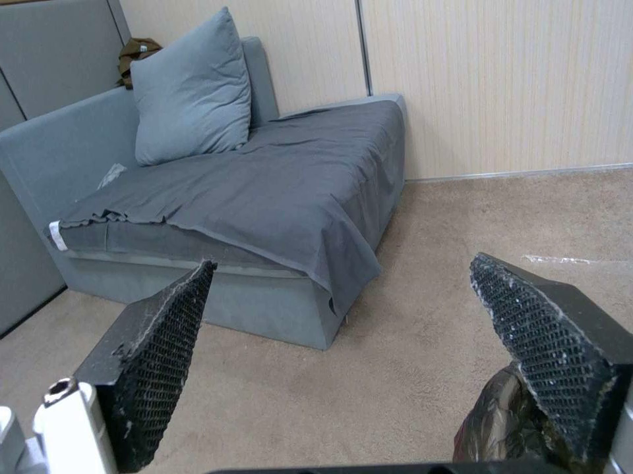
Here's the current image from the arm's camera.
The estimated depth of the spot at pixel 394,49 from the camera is 46 in.
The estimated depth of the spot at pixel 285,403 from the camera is 28 in.
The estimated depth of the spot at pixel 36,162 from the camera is 48 in.
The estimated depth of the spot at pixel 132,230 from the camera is 36 in.
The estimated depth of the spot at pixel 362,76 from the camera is 49 in.
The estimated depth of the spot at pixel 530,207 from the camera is 39 in.
